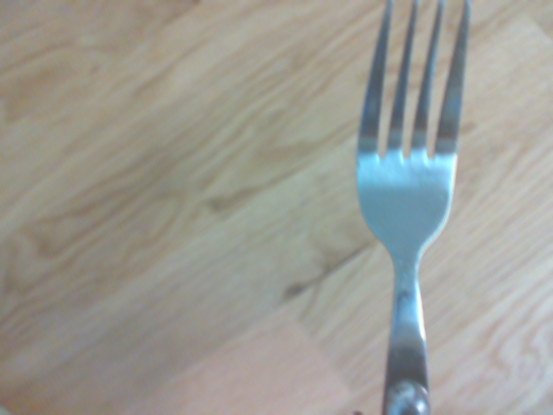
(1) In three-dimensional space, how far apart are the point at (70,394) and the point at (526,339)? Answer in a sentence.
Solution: Measured point to point, the point at (70,394) and the point at (526,339) are 0.202m apart.
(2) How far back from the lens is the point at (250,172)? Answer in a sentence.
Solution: Along the camera's viewing axis, the point at (250,172) is 0.249m out.
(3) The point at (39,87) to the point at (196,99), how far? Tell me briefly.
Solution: Straight-line distance, the point at (39,87) to the point at (196,99): 0.077m.
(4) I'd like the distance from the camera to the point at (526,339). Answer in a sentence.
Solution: The range from the camera to the point at (526,339) is 0.235m.
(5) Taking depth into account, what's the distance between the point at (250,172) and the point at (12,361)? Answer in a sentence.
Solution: The point at (12,361) lies at a distance from the point at (250,172) of about 0.135m.
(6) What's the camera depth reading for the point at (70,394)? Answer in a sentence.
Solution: The z-distance from the camera to the point at (70,394) is 0.230m.
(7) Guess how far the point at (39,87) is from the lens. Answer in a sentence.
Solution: The point at (39,87) appears at a camera distance of 0.258m.
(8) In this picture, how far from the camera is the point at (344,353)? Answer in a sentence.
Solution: The image puts the point at (344,353) at a depth of 0.234m.
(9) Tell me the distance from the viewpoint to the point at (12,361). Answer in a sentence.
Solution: Relative to the camera, the point at (12,361) sits at a depth of 0.233m.
